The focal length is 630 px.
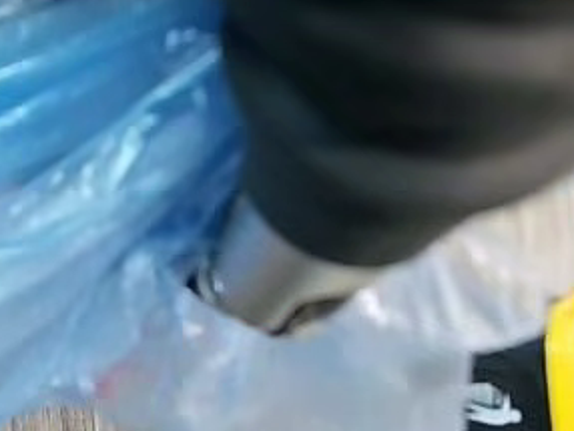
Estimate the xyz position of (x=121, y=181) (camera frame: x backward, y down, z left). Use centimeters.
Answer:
(-9.9, -0.6, 2.7)

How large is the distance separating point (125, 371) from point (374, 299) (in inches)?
2.40

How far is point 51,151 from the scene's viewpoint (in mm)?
99

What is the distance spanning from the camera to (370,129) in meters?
0.069

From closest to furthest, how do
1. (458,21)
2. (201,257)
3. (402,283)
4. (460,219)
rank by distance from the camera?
(458,21) → (460,219) → (201,257) → (402,283)

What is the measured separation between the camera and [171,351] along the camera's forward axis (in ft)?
0.384

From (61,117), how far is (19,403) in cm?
5.9

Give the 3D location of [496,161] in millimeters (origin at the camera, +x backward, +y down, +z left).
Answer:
(-72, -6, -21)

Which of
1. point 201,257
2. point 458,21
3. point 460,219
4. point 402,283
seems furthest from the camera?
point 402,283

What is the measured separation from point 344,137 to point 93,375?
0.073 meters

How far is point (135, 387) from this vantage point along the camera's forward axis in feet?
0.390

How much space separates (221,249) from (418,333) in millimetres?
67

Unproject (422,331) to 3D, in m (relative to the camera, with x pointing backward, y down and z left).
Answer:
(-0.154, 0.027, -0.030)

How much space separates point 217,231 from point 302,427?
0.064 m

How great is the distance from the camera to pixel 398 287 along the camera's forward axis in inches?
6.03

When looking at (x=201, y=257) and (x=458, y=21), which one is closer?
(x=458, y=21)

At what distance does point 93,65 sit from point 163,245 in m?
0.033

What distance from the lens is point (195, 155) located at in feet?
0.331

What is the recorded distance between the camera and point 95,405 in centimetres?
12.2

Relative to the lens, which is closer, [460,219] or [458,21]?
[458,21]

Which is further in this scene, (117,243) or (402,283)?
(402,283)

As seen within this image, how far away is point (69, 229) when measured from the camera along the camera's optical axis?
0.100m

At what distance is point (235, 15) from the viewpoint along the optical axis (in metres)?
0.069
